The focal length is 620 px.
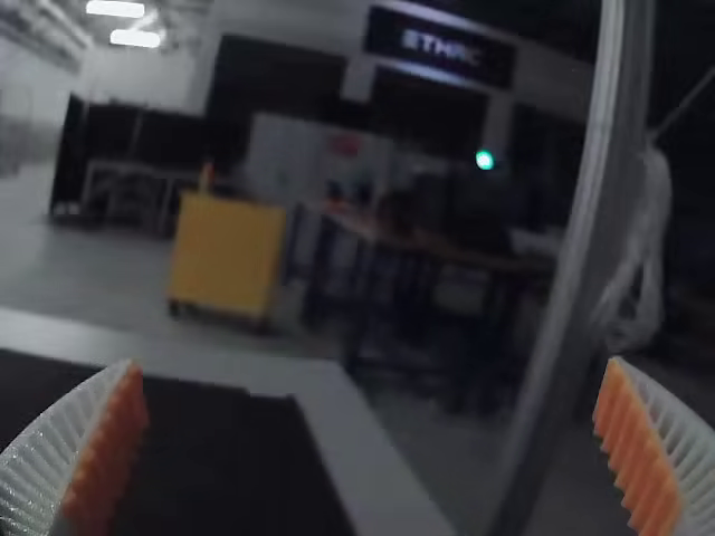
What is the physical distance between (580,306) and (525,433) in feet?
0.886

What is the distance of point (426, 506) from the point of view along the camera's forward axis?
695 mm

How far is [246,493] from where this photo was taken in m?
0.626

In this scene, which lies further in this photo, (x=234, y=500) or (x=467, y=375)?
(x=467, y=375)

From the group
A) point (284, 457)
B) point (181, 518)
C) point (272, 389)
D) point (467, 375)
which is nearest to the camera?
point (181, 518)

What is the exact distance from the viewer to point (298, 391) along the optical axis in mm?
1042

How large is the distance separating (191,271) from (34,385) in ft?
10.520

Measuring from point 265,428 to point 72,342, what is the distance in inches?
17.52

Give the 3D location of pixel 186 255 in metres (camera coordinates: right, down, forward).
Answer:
(-1.156, -0.169, 3.824)

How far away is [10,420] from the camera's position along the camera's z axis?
61.1 centimetres

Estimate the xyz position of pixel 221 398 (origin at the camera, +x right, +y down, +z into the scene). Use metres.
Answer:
(-0.218, 0.176, 0.897)

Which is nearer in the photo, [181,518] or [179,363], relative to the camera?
[181,518]

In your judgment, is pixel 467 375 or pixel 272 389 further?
pixel 467 375

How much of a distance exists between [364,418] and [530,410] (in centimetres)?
34.7

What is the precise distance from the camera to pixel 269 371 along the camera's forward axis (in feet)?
3.681

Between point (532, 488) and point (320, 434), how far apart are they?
1.689 feet

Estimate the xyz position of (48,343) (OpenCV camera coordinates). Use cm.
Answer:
(-56.5, 11.1, 95.7)

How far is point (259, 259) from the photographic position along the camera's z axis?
3.803m

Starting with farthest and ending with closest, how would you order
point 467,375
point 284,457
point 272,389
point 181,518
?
point 467,375
point 272,389
point 284,457
point 181,518

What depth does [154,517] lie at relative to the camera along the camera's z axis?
524 mm

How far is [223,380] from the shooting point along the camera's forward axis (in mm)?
1011

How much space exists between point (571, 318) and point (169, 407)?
0.756m

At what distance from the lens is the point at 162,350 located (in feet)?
3.598
